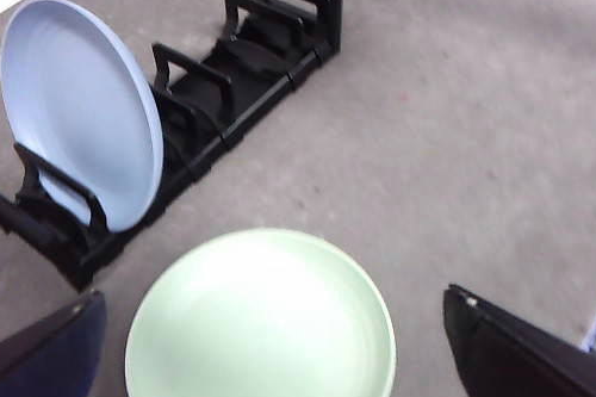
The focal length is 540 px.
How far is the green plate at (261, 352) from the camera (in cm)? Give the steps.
Actual span ~ 20.0 cm
Opposite edges: (125, 354), (395, 354)
Apparent span = 395 - 125 = 270 px
Distance from the camera = focal length * actual span / apparent span = 540 * 20.0 / 270 = 40.0 cm
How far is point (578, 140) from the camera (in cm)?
53.4
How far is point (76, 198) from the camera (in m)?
0.480
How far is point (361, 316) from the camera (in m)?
0.422
